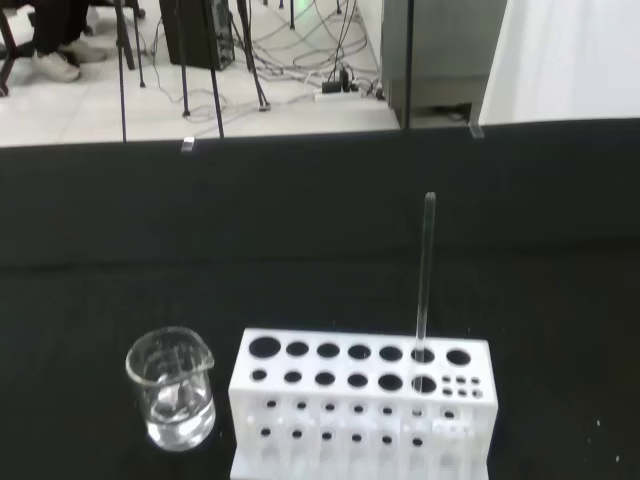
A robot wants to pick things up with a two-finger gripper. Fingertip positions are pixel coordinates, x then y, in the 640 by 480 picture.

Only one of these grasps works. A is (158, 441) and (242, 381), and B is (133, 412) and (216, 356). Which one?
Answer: B

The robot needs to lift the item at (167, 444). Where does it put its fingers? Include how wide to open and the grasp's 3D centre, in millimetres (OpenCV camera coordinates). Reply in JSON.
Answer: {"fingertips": [[121, 391], [219, 359]], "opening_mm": 90, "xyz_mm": [-139, 124, 565]}

